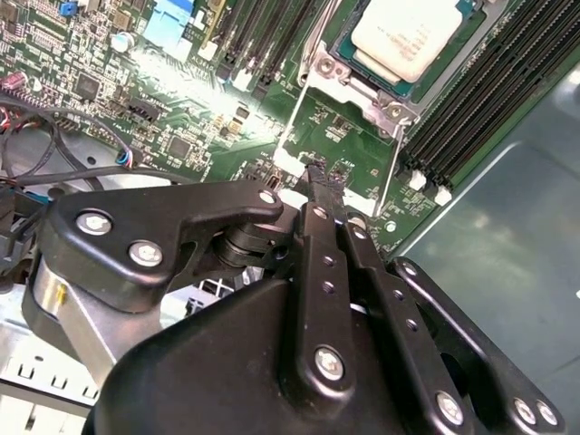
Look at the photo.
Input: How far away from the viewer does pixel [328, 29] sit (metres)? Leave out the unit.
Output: 0.180
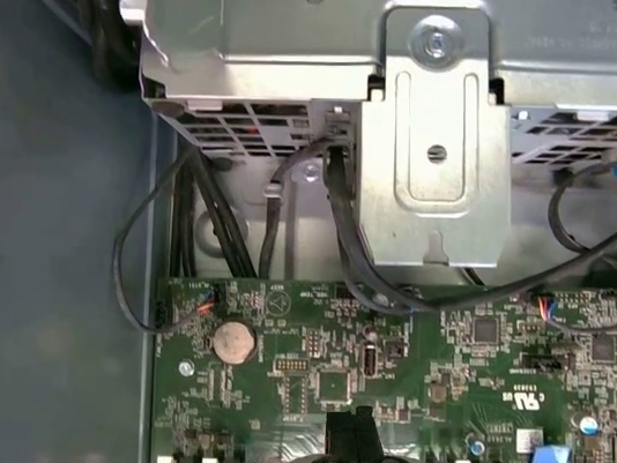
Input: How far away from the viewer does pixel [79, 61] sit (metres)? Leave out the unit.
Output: 0.163
